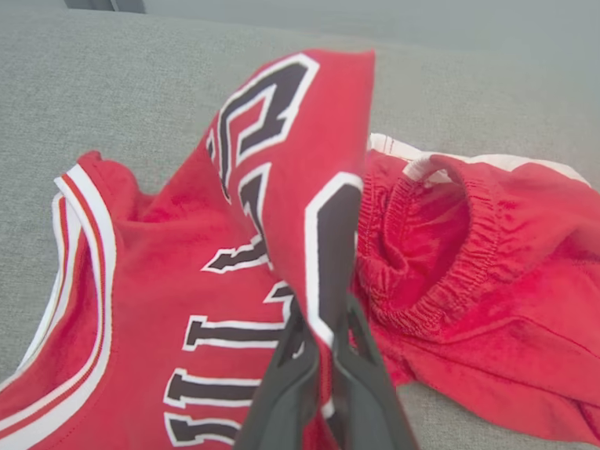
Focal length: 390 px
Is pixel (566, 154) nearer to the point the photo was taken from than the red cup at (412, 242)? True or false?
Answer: This image doesn't seem to have a red cup in it.
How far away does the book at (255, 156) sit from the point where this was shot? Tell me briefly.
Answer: I don't see the book anywhere in the frame.
Checking: how far is pixel (470, 309) from my camera right now? Tell me briefly.
Answer: The distance between the lens and pixel (470, 309) is 0.18 meters.
Of the two, pixel (539, 183) and pixel (536, 124), which one is farther back? Answer in a sentence.
Answer: Between pixel (539, 183) and pixel (536, 124), the more distant from the lens is pixel (536, 124).
At which pixel can you see the red shorts, and how far away, in meters?
Answer: (508, 289), 0.19 meters
